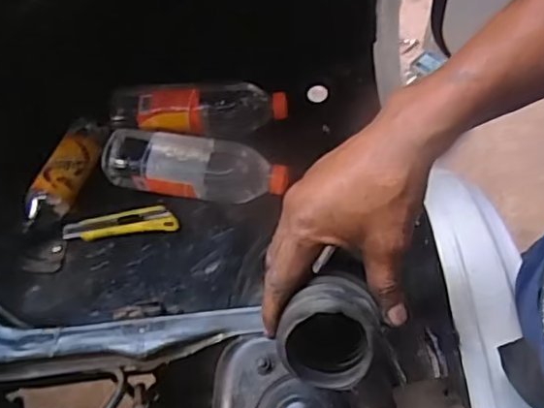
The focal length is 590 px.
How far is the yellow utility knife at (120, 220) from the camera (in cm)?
82.1
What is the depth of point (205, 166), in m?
0.80
